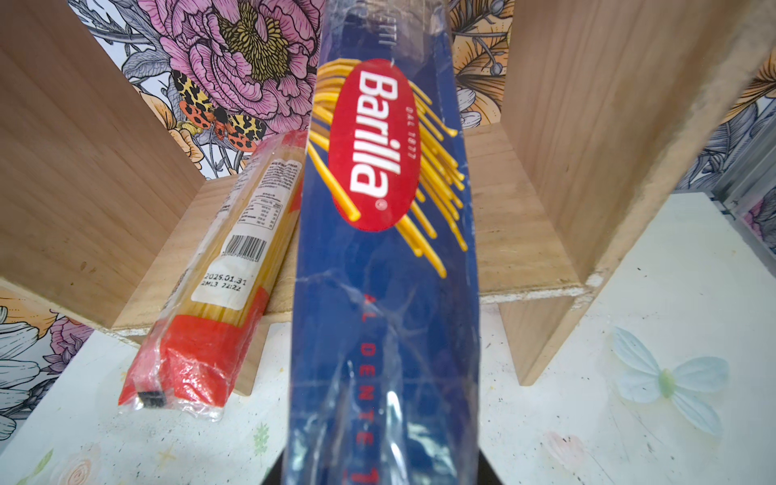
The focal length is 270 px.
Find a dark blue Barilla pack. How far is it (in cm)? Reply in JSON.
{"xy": [386, 252], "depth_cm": 7.3}
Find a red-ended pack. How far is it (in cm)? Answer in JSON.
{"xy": [218, 260], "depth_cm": 20.3}
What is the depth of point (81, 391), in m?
0.468
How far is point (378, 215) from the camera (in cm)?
7.8
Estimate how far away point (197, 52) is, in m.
0.415
